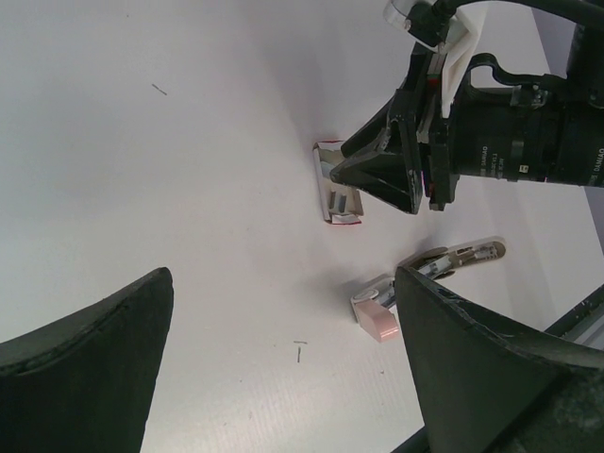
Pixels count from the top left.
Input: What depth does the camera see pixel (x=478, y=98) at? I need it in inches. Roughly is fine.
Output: 10 in.
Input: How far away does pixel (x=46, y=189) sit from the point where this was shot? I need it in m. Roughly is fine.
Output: 0.25 m.
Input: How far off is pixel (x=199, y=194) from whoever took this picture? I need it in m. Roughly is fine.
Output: 0.31 m.
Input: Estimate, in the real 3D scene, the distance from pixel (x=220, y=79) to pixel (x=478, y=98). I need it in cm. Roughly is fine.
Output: 20 cm.
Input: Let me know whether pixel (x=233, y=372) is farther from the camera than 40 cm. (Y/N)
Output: N.
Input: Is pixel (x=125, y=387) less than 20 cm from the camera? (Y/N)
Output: Y.
